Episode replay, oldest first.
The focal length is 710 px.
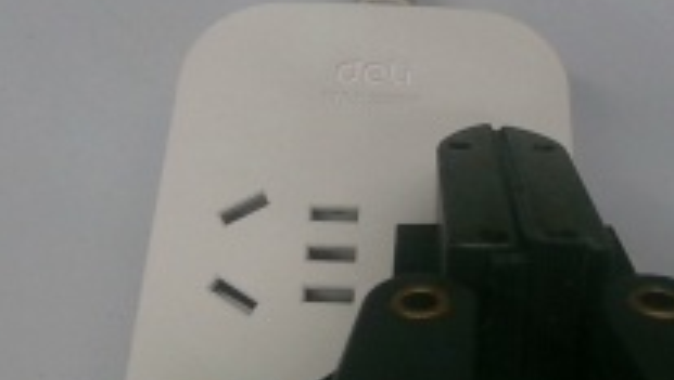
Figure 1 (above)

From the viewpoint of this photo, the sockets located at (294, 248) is 11.5 centimeters away.
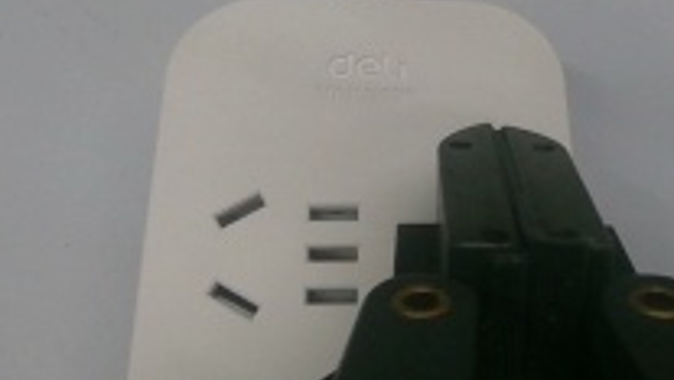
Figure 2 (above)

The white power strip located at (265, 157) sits 11.7 centimeters from the camera.
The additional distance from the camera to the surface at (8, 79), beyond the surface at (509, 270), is 8.2 centimeters.
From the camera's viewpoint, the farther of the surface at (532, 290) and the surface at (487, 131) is the surface at (487, 131).
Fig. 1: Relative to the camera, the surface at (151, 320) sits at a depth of 11.3 centimeters.
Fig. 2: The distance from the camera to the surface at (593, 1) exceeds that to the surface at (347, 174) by 4.6 centimeters.
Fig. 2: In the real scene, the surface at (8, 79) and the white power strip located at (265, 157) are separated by 7.3 centimeters, point to point.
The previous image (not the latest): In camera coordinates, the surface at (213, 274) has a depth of 11.4 centimeters.
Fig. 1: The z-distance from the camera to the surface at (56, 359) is 14.2 centimeters.
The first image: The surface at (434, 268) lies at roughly 8.7 centimeters from the camera.
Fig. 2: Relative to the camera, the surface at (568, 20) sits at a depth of 15.9 centimeters.
